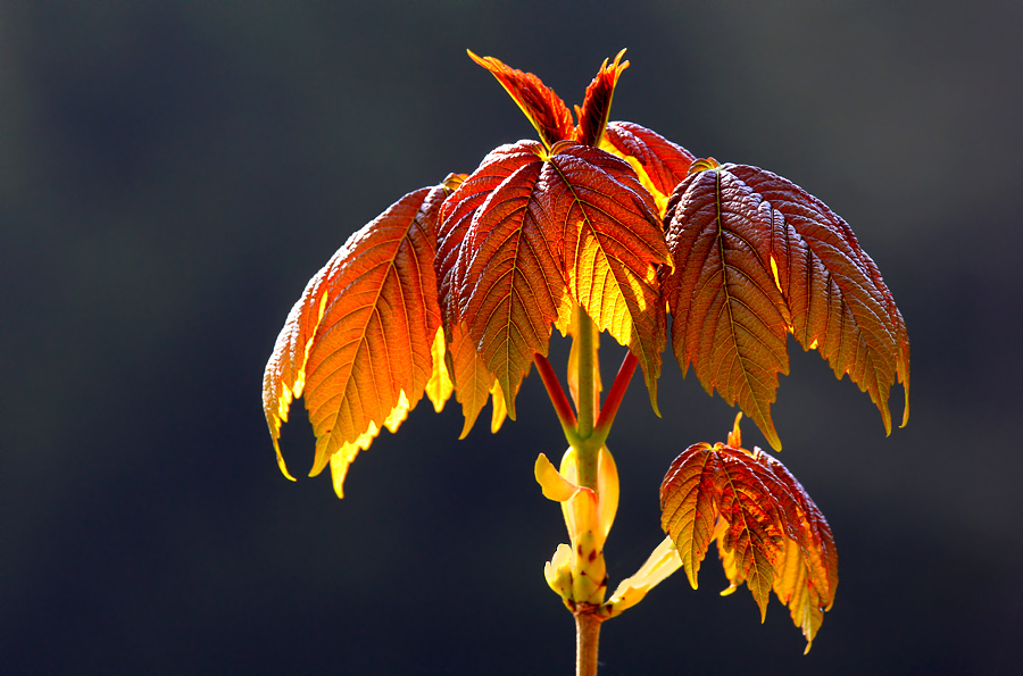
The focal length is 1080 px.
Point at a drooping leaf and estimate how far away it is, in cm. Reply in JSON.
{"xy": [363, 336], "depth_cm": 13.0}
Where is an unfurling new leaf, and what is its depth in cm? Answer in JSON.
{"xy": [751, 527], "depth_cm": 13.9}
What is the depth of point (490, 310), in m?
0.12
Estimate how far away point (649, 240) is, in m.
0.12
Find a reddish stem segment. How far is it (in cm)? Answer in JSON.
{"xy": [616, 393], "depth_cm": 14.3}
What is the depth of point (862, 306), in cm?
12.3
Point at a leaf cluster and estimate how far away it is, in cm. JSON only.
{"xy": [581, 257], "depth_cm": 12.5}
